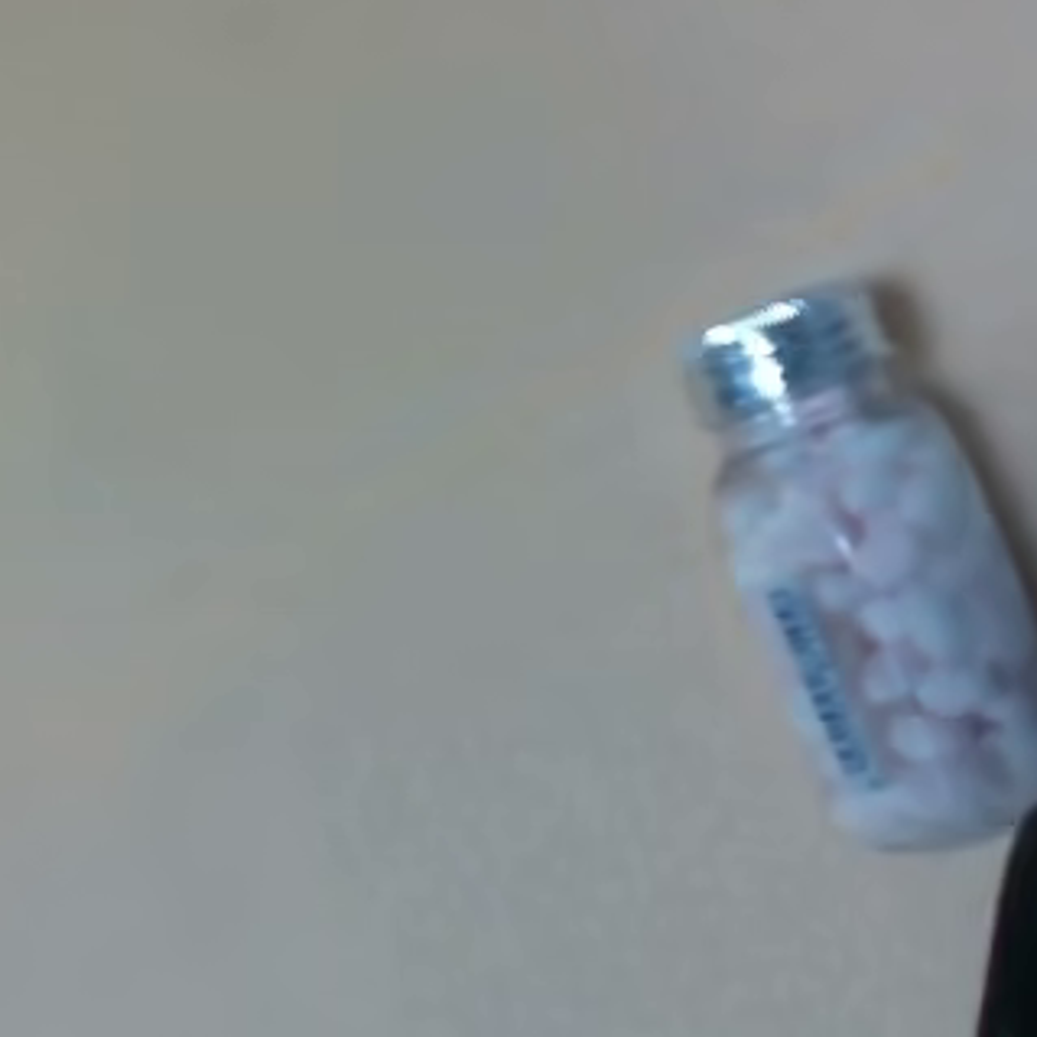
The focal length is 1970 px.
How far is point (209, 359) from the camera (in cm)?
33.6
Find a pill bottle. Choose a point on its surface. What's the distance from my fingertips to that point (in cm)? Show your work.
Where the fingertips would meet: pixel (409, 954), depth ≈ 12.4 cm
Pill bottle: pixel (866, 570), depth ≈ 29.0 cm
Forward = object depth - fingertip depth = 29.0 - 12.4 = 16.6 cm
Right of the fingertips ≈ 7.1 cm
Down from the fingertips ≈ -1.6 cm
Straight-line distance = √(forward² + right² + down²) = √(16.6² + 7.1² + (-1.6)²) = 18.1 cm
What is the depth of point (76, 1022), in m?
0.343
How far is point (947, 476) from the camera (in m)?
0.292
